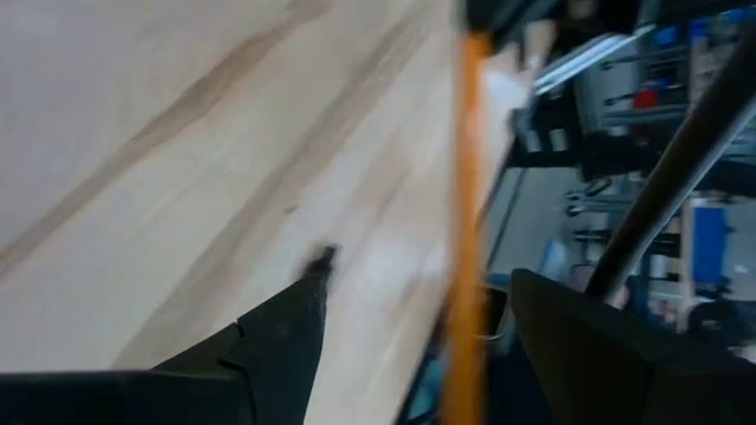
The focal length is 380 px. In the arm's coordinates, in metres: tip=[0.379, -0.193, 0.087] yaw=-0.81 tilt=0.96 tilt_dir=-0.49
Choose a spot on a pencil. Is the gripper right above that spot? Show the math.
Pencil: pixel (473, 213)
Spot straight below the gripper: (238, 250)
Offset right in the picture ≈ -0.003 m
Offset up in the picture ≈ 0.021 m
Picture right, in the arm's axes = (cos(yaw), sin(yaw)) = (cos(-0.81), sin(-0.81)) = (0.689, -0.724)
Picture up, in the arm's axes = (-sin(yaw), cos(yaw)) = (0.724, 0.689)
Move = offset right × picture right + offset up × picture up = -0.003 × (0.689, -0.724) + 0.021 × (0.724, 0.689) = (0.013, 0.017) m
New position = tip + move = (0.379, -0.193) + (0.013, 0.017) = (0.392, -0.176) m
Length of the move = √(0.013² + 0.017²) = 0.021 m
Lined up (within 0.02 m)? 0.021 ≥ 0.02, so no
